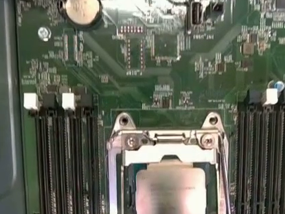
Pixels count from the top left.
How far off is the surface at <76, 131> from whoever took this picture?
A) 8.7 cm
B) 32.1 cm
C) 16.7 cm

C) 16.7 cm

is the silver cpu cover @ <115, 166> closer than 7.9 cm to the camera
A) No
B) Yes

A) No

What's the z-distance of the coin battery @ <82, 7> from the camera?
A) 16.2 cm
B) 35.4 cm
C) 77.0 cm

A) 16.2 cm

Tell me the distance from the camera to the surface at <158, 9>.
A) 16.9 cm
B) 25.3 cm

A) 16.9 cm

